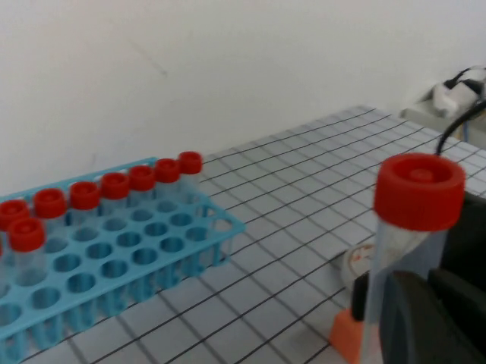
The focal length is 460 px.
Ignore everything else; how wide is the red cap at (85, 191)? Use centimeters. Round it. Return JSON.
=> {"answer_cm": 3}
